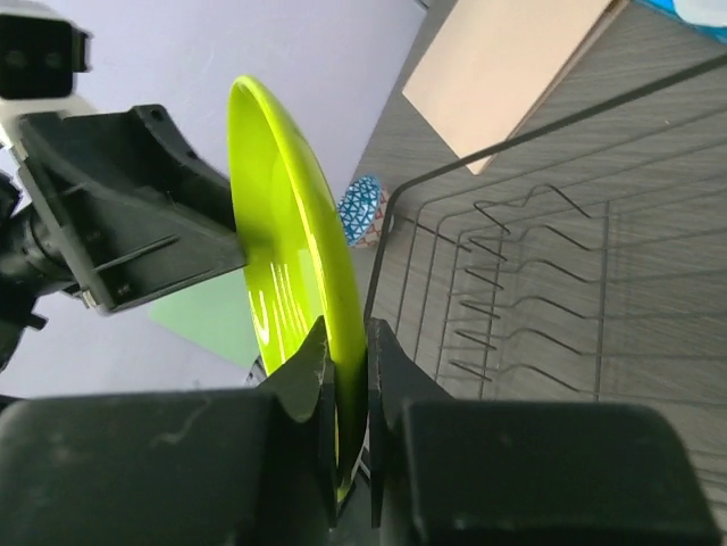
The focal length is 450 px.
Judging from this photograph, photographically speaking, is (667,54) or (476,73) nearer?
(667,54)

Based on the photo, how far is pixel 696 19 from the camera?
0.347 metres

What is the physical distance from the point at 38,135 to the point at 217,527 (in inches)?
9.16

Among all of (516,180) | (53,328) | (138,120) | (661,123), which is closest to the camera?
(138,120)

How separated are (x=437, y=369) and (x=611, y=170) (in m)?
0.267

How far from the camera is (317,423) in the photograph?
0.071 metres

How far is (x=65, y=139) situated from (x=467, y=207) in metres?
0.434

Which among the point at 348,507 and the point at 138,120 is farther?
the point at 348,507

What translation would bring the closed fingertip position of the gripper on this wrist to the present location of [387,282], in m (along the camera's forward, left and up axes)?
(0.480, -0.035, 0.004)

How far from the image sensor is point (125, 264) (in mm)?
224

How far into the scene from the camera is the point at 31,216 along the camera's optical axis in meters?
0.251

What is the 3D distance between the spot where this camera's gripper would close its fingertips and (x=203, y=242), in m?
0.099

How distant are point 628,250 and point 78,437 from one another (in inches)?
16.61

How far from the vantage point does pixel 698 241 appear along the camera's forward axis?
0.334 meters

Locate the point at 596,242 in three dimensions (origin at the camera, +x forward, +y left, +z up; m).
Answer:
(0.399, -0.209, 0.027)

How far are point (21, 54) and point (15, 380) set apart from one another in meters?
0.665

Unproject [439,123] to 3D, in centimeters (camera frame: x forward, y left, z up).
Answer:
(65.1, -10.8, 21.8)

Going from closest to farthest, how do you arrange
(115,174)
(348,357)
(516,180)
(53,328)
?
(348,357)
(115,174)
(516,180)
(53,328)

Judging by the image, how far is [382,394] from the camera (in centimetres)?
8.2

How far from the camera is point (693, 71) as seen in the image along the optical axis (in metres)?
0.369

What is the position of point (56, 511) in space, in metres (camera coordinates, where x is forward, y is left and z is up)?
(0.029, 0.020, -0.016)

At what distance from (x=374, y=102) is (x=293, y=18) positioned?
0.645 ft

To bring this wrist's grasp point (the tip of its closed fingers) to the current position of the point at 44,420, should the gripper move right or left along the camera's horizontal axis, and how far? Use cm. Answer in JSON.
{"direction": "left", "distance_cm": 2.1}

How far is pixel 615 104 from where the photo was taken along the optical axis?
0.429 metres

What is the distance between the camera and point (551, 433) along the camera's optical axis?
0.105 ft

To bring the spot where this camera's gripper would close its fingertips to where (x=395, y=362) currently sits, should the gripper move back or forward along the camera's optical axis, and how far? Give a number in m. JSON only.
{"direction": "back", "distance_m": 0.050}
